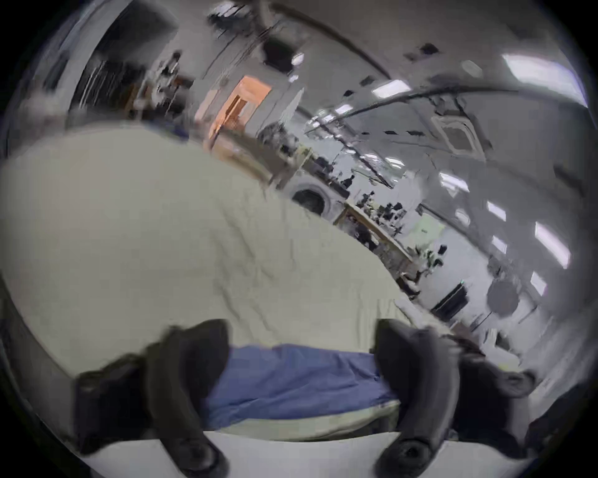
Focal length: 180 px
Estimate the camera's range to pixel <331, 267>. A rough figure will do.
0.7 metres
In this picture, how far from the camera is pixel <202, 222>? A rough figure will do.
0.4 metres
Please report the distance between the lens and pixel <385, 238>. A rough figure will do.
2.1 metres
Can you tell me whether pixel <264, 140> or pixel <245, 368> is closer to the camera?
pixel <245, 368>
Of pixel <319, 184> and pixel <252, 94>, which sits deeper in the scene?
pixel <252, 94>
